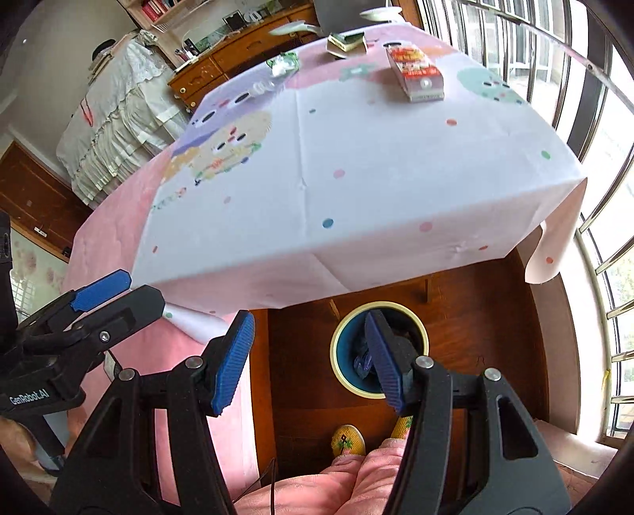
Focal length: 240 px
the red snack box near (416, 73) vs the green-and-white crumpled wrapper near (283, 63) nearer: The red snack box
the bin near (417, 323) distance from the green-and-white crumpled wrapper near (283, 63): 25.5 inches
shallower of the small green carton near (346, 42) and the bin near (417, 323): The small green carton
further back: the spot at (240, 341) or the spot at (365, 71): The spot at (365, 71)
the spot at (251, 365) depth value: 25.7 inches
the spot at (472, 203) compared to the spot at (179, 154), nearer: The spot at (472, 203)
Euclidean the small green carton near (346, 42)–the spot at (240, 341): 23.4 inches
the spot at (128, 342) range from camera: 19.8 inches
